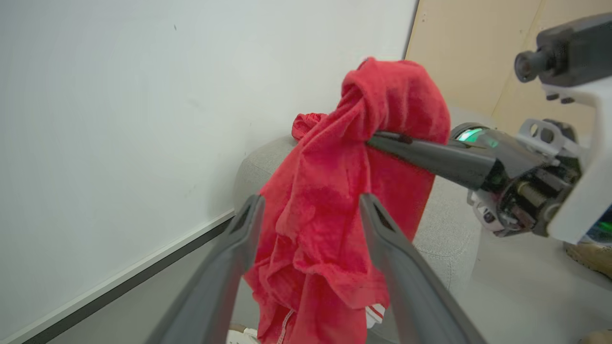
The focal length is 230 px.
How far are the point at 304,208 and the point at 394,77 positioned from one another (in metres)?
0.098

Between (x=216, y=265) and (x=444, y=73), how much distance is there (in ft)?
5.538

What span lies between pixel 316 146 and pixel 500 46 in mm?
1599

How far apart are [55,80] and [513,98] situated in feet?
5.915

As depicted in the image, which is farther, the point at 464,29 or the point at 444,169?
the point at 464,29

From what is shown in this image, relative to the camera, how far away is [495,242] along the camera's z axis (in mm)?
828

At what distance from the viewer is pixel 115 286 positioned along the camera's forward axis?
1.852ft

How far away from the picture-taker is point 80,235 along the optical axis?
467 millimetres

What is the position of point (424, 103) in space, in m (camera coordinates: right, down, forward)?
(0.077, -0.051, 0.151)

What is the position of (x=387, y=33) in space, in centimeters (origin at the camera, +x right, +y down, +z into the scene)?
(41.5, -77.5, 119.6)

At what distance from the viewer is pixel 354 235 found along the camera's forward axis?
0.148m

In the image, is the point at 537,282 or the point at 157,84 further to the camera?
the point at 537,282

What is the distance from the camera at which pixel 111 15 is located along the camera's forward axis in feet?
1.243

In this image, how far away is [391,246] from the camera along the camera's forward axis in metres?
0.076

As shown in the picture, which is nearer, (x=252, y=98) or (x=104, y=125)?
(x=104, y=125)

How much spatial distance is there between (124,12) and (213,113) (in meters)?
0.259

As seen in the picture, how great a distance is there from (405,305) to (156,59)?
0.590m

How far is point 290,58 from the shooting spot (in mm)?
741

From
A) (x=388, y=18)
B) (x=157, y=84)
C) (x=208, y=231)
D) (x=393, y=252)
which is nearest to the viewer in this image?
(x=393, y=252)

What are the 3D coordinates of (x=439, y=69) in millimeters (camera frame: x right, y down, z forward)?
(789, -673, 1373)

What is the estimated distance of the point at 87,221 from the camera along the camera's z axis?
0.470 m

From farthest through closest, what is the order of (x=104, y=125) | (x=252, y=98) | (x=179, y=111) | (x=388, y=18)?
(x=388, y=18) > (x=252, y=98) > (x=179, y=111) > (x=104, y=125)

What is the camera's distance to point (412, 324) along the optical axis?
5.8cm
